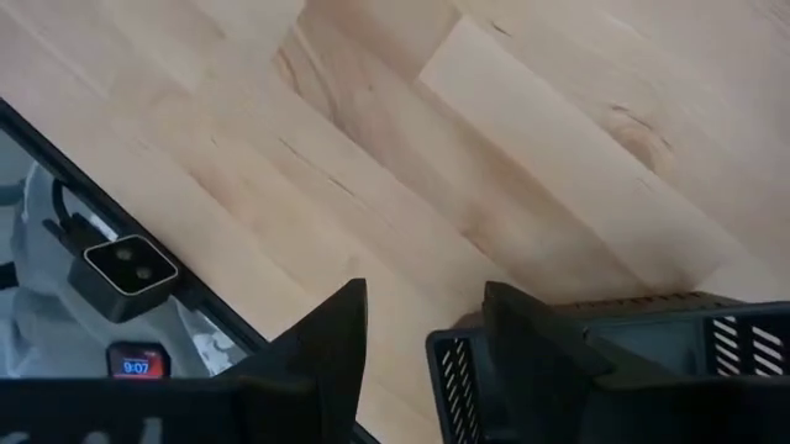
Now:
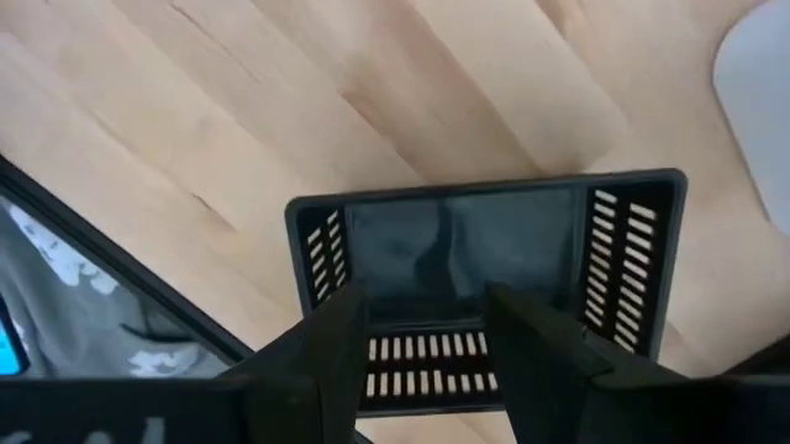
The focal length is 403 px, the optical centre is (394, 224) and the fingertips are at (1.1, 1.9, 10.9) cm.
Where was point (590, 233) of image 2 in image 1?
[714, 351]
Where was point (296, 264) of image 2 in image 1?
[436, 387]
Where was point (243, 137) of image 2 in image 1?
[382, 270]
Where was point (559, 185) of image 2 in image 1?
[677, 317]
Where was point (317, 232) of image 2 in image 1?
[447, 355]
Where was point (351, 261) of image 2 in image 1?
[476, 383]
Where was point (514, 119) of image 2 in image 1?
[618, 245]
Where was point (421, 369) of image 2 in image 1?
out of view
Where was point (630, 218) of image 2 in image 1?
[755, 342]
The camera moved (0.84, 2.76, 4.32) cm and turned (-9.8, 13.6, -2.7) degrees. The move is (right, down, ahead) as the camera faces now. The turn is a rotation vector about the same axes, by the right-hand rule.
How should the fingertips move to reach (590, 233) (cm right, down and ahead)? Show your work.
In image 1: (714, 351)
Lens distortion: small
Corrected for the turn = (714, 351) rotated by (9.8, -13.6, 2.7) degrees = (569, 277)
Disparity in y = 277 - 233 = 44 px
Pixels from centre = 277 - 224 = 53 px
Depth = (focal length * move down - pixels from centre * move ahead) / disparity = (403 * 2.76 - 53 * 4.32) / 44 = (1112.28 - 228.96) / 44 = 883.32 / 44 = 20.1 cm
Right of the camera = (x - centre x) * depth / focal length = (590 - 394) * 20.1 / 403 = 9.8 cm
Down from the camera = (y - centre y) * depth / focal length = (233 - 224) * 20.1 / 403 = 0.4 cm
From the fingertips = (right, down, depth) - fingertips = (9.8, 0.4, 20.1) - (1.1, 1.9, 10.9) = (8.7, -1.5, 9.2) cm
Between the fingers? no
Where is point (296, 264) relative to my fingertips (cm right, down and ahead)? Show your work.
In image 1: (436, 387)
Lens distortion: small
Corrected for the turn = (436, 387) rotated by (9.8, -13.6, 2.7) degrees = (334, 311)
Disparity in y = 311 - 264 = 47 px
Pixels from centre = 311 - 224 = 87 px
Depth = (focal length * move down - pixels from centre * move ahead) / disparity = (403 * 2.76 - 87 * 4.32) / 47 = (1112.28 - 375.84) / 47 = 736.44 / 47 = 15.7 cm
Right of the camera = (x - centre x) * depth / focal length = (296 - 394) * 15.7 / 403 = -3.8 cm
Down from the camera = (y - centre y) * depth / focal length = (264 - 224) * 15.7 / 403 = 1.6 cm
From the fingertips = (right, down, depth) - fingertips = (-3.8, 1.6, 15.7) - (1.1, 1.9, 10.9) = (-4.9, -0.3, 4.8) cm
Between the fingers? no
